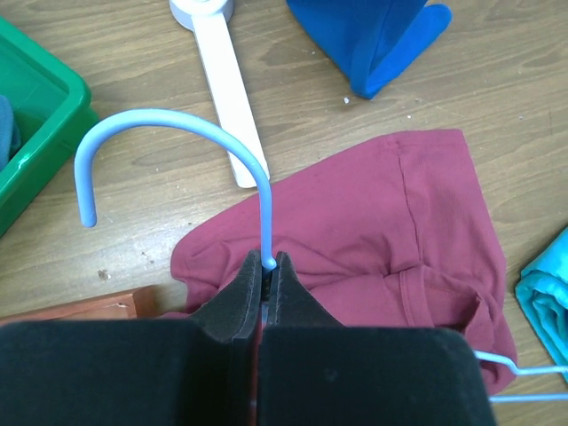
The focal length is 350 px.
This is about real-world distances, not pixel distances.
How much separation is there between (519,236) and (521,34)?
0.704 feet

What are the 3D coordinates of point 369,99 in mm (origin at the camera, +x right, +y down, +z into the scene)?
(82, -116, 343)

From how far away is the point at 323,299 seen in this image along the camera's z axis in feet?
0.981

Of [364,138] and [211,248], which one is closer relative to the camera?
[211,248]

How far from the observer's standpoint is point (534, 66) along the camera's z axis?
0.363m

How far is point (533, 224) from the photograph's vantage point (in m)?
0.349

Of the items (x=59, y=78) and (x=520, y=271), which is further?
(x=520, y=271)

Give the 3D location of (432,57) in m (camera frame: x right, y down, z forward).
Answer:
(0.150, -0.164, 0.353)

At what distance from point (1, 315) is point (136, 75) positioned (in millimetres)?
245

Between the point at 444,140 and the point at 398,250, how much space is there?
12.0 cm

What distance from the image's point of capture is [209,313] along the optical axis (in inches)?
3.25

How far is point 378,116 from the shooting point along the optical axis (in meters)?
0.343

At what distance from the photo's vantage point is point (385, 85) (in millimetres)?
346

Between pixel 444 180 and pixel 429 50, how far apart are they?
139mm

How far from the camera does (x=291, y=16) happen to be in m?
0.343

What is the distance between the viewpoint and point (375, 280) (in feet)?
1.011

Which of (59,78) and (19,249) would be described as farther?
(19,249)

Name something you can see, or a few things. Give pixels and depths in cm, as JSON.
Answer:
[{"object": "hook", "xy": [177, 120], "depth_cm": 9.6}]
